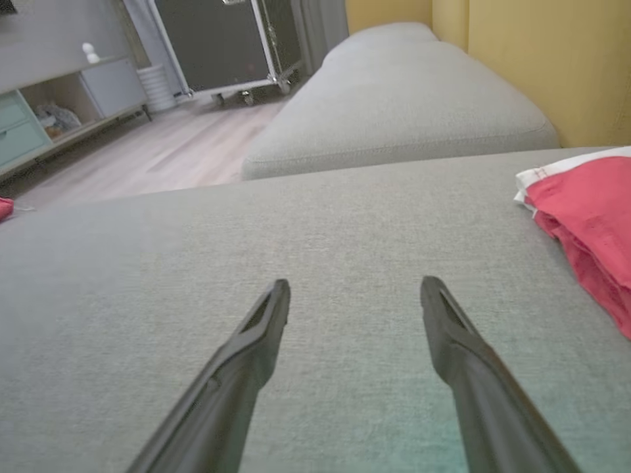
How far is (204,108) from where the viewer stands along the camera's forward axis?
2.921 meters

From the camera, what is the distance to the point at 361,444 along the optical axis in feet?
0.422

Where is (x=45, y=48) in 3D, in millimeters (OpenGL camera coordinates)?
(-1887, 1318, -2475)

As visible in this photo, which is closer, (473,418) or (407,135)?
(473,418)

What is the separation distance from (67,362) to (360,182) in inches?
10.70

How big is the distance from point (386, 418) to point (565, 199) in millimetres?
176

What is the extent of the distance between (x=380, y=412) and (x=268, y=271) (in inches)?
4.90

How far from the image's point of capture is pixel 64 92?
7.970 feet

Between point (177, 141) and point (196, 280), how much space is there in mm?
2202

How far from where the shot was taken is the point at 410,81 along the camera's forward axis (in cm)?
72.0

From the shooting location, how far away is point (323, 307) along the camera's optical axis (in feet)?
0.630

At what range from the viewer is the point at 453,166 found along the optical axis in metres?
0.332

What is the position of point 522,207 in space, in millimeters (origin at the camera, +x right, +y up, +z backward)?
(160, 23, -238)

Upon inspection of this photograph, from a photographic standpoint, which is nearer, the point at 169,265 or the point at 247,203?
the point at 169,265

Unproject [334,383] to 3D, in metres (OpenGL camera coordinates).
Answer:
(0.009, -0.071, -0.152)

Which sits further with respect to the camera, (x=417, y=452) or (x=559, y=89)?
(x=559, y=89)

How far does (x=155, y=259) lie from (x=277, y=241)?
0.103 metres

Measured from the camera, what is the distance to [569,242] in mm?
173

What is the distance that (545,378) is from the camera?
13.0cm

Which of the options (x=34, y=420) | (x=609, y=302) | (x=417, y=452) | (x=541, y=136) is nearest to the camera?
(x=417, y=452)

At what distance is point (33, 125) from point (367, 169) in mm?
2418

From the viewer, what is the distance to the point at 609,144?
16.94 inches

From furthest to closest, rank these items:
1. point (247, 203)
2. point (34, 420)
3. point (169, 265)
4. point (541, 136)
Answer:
point (541, 136) > point (247, 203) > point (169, 265) > point (34, 420)
